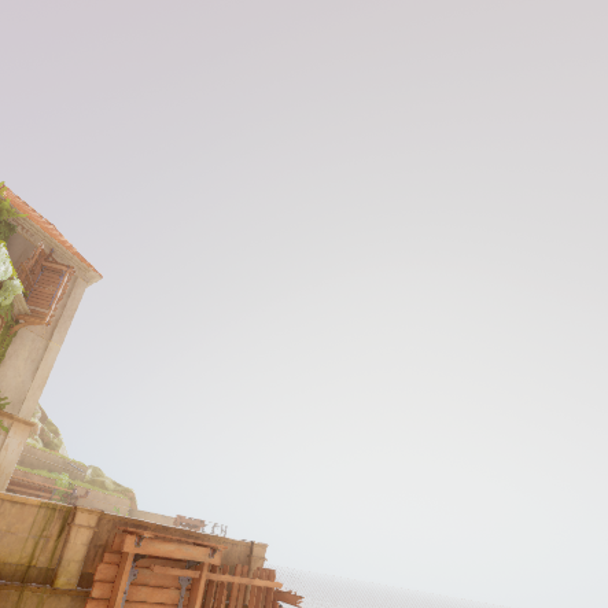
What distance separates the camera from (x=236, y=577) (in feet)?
35.2

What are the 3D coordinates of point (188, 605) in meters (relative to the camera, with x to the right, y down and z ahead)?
(-2.71, 7.06, 9.73)

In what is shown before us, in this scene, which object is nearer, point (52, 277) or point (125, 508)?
point (52, 277)

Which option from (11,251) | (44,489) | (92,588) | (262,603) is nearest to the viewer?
(92,588)

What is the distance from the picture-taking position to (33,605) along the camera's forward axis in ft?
25.1

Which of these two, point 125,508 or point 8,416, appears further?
point 125,508

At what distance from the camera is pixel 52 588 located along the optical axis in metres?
7.92

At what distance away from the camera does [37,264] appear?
796 inches

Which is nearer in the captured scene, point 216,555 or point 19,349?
point 216,555

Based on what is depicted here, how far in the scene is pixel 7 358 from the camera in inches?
734

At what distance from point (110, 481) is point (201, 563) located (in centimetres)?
3045

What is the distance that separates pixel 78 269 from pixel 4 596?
18127mm

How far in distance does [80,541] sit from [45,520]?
0.83 metres

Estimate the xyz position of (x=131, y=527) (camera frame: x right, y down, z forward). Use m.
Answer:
(-3.97, 5.13, 9.52)

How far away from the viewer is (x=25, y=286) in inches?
782

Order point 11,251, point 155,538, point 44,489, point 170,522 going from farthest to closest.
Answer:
point 170,522
point 44,489
point 11,251
point 155,538

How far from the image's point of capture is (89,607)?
324 inches

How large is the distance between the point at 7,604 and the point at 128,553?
87.8 inches

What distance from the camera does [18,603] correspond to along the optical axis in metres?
7.48

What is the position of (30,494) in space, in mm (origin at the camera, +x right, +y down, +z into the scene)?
(-15642, 10944, 23414)

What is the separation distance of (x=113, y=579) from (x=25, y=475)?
19186mm

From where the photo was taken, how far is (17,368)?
1900 centimetres

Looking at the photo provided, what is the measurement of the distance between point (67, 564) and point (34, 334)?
584 inches
